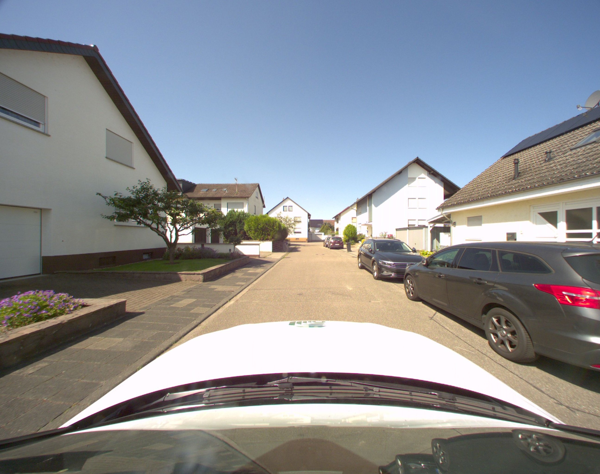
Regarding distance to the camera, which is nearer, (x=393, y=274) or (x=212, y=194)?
(x=393, y=274)

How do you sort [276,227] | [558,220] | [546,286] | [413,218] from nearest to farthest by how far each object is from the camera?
[546,286], [558,220], [276,227], [413,218]

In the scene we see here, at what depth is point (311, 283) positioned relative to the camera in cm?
731

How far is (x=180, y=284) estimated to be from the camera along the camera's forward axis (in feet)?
22.8

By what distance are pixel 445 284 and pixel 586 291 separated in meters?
1.94

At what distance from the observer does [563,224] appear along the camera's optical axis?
920 centimetres

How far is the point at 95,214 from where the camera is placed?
29.3 ft

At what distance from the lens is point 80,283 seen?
22.1 feet

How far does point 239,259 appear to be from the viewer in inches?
446

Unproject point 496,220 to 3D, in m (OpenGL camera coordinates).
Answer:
(9.21, 0.73, -10.76)

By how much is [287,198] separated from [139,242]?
4692 centimetres

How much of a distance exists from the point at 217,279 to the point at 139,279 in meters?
2.41

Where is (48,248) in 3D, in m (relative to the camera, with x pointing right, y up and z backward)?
(-8.56, -0.44, -7.53)

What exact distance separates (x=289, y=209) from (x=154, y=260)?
4659 cm

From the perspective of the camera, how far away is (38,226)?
24.2 feet

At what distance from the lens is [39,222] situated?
738cm

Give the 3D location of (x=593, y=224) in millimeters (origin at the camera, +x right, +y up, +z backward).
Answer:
(9252, 347, -7185)

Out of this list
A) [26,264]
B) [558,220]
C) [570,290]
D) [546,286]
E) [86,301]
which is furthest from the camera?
[558,220]

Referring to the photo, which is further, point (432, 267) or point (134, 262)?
point (134, 262)

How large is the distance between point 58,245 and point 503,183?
18.1m

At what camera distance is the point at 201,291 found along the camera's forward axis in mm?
6155

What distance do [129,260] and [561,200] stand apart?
17.9 meters
